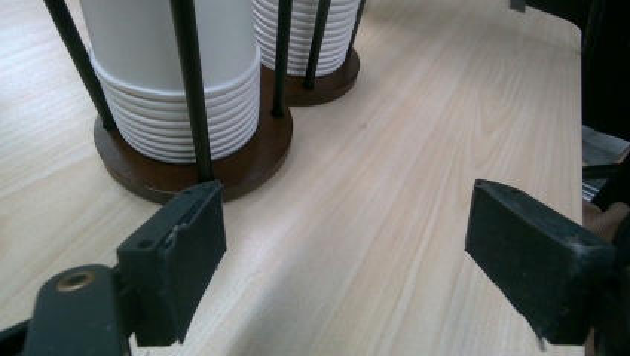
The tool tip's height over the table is 5 cm.
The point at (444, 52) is 0 cm above the table.
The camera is 14 cm above the table.
